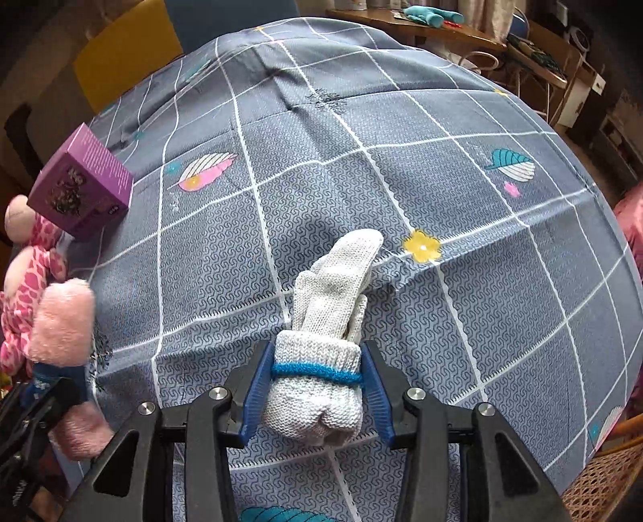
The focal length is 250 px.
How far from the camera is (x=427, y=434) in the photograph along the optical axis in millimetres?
56

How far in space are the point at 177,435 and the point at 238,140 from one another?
0.26m

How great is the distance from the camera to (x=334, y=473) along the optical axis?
4.42 inches

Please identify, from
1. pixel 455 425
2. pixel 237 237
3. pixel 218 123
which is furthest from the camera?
pixel 218 123

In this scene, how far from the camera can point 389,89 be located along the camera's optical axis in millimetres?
230

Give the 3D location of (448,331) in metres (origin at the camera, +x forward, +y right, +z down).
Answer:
(0.134, 0.081, 0.032)

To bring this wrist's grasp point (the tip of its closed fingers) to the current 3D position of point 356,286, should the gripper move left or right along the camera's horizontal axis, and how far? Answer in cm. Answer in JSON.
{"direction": "right", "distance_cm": 1.9}

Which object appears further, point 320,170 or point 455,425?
point 320,170

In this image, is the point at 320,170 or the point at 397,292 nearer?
the point at 397,292

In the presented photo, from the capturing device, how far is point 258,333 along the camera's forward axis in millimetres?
151

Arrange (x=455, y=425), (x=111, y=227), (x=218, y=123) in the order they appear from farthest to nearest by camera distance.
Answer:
1. (x=218, y=123)
2. (x=111, y=227)
3. (x=455, y=425)

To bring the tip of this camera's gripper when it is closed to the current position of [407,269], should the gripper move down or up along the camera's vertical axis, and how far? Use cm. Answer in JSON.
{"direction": "up", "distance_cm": 4.3}

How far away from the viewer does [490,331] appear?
12.9 centimetres

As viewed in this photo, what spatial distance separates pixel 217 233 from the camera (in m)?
0.19

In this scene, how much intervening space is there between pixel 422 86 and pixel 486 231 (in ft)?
0.76

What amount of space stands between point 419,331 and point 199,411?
12.2 cm

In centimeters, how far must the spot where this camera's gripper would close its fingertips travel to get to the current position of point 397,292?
5.9

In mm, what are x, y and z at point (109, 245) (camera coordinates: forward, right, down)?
(207, -238, -41)

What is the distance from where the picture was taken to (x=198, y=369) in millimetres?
146

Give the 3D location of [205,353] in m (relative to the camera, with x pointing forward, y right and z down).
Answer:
(0.150, -0.075, 0.050)

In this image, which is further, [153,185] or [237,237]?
[153,185]

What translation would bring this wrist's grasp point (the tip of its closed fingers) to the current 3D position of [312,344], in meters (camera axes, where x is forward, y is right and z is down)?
(-0.024, -0.002, -0.009)

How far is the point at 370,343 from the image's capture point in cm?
10.9

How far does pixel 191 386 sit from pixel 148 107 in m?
0.53

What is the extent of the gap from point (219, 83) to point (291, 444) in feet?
1.50

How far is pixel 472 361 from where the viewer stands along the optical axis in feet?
0.41
